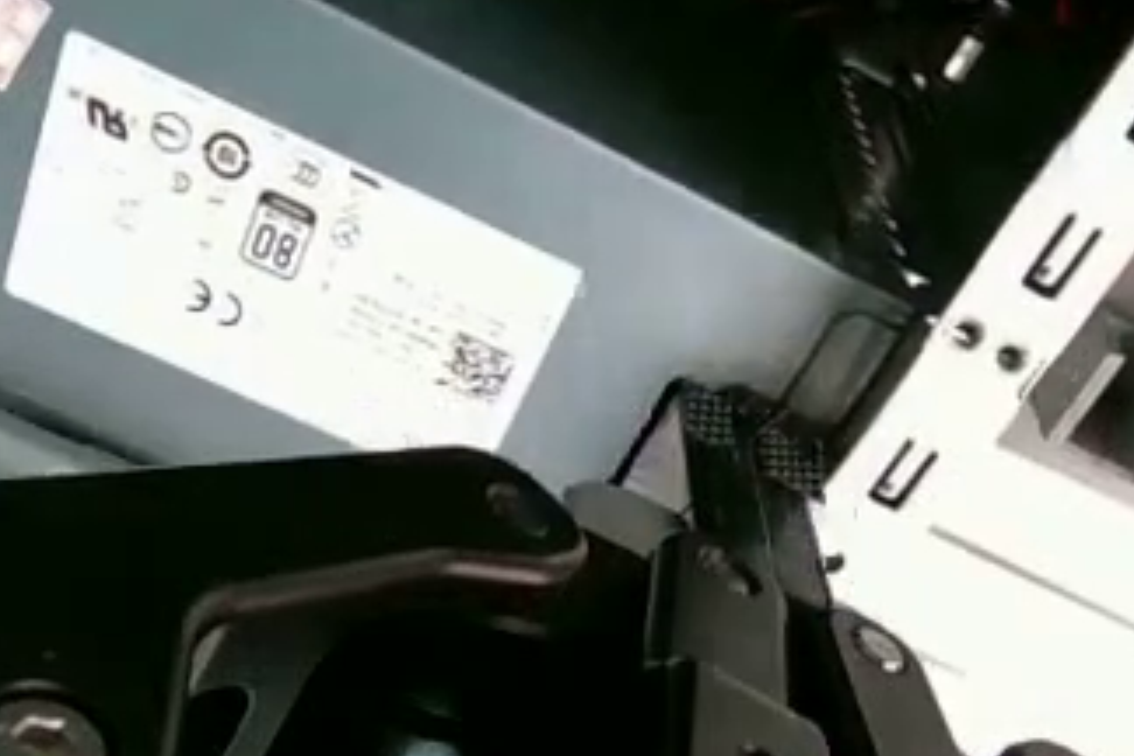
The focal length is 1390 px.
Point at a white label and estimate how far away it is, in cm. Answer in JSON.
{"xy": [190, 229], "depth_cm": 20.1}
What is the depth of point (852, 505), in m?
0.20
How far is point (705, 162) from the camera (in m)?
0.21
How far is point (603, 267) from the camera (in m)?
0.20
